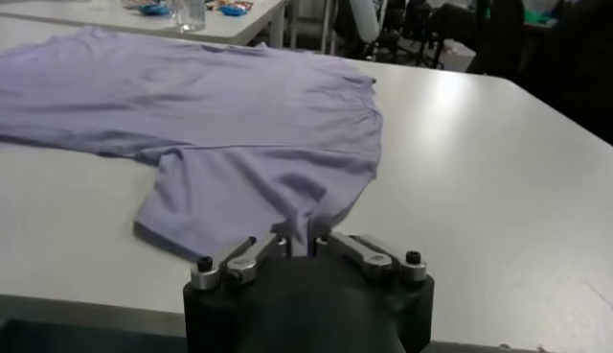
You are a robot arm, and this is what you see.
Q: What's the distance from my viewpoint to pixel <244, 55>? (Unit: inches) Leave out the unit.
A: 23.6
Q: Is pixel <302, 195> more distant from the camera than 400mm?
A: no
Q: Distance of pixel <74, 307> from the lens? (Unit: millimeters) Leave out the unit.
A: 175
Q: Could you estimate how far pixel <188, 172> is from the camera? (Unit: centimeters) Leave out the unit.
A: 27.5
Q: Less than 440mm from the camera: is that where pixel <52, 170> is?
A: yes
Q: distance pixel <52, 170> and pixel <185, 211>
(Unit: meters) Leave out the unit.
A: 0.133
